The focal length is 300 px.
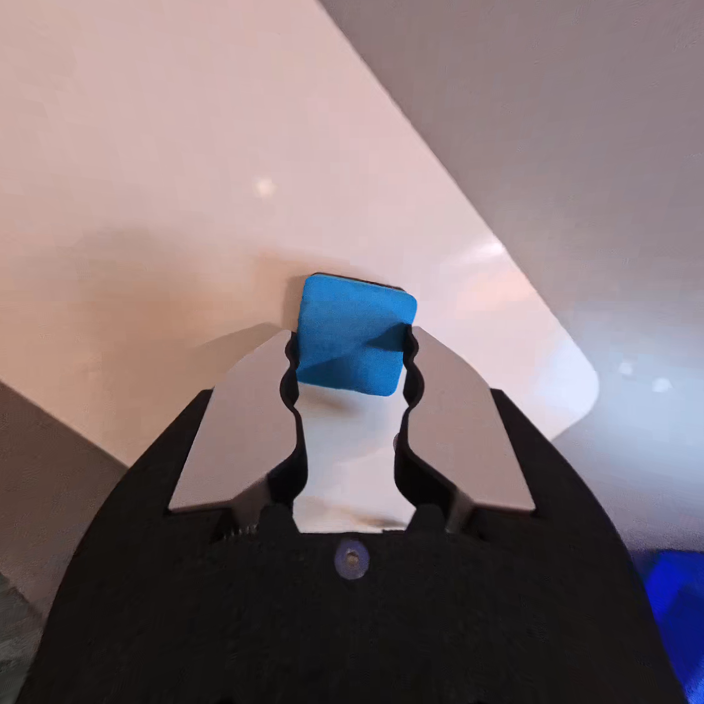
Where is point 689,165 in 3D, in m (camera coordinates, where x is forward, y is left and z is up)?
(0.138, -0.158, 0.087)

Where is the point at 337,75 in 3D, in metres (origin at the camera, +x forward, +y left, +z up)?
(0.123, 0.006, 0.115)

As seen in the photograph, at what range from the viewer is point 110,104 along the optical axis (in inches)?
4.79

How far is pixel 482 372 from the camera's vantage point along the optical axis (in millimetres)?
163

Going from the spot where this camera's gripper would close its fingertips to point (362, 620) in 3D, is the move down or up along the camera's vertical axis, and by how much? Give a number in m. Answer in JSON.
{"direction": "down", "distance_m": 0.047}

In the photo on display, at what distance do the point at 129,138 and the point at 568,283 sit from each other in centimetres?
21.4

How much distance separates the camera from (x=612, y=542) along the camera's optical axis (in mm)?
55

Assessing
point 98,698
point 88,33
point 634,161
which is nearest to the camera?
point 98,698

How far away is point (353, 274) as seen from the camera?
14.5 cm

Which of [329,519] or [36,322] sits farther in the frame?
[329,519]

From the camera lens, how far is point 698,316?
15.9 cm

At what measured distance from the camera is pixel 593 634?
0.042 meters

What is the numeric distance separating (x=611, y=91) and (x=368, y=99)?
0.348 ft

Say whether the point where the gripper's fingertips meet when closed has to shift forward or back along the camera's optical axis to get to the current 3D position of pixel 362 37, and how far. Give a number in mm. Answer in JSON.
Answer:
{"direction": "back", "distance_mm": 25}

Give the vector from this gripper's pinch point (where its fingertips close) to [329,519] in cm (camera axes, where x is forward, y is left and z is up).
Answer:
(4.3, 1.4, -11.5)

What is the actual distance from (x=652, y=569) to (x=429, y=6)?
358 millimetres

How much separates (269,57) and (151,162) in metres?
0.066

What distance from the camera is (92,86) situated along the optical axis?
120 millimetres

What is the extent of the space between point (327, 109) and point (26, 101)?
123 mm

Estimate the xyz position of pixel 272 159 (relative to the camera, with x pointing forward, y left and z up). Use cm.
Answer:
(13.0, 3.5, 8.5)

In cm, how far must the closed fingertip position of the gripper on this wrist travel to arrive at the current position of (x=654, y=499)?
23.0

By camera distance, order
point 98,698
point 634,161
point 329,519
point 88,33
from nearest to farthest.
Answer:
point 98,698 < point 88,33 < point 634,161 < point 329,519

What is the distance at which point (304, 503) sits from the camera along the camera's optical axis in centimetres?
18.3

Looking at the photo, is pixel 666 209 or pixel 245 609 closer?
pixel 245 609

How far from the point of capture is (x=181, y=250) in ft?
0.456

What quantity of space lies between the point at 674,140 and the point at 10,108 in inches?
11.29

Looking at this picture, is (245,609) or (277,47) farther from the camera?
(277,47)
